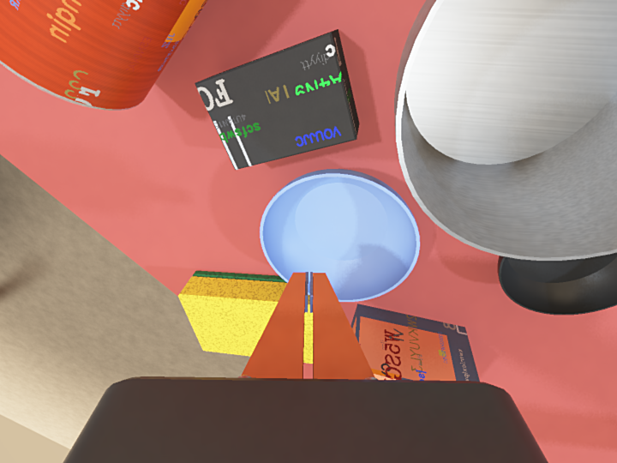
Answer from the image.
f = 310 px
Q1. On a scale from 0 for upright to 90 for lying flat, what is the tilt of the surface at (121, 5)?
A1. 45 deg

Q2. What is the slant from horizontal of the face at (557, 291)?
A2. 54 deg

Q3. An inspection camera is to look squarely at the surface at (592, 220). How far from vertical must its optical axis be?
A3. 89 deg

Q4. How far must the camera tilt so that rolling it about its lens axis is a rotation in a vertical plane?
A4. 53 deg

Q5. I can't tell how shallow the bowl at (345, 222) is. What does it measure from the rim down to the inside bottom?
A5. 2 centimetres

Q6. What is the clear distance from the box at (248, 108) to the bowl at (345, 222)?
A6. 1 centimetre

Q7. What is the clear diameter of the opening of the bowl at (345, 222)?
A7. 9 centimetres

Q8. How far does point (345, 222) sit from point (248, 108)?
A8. 9 centimetres

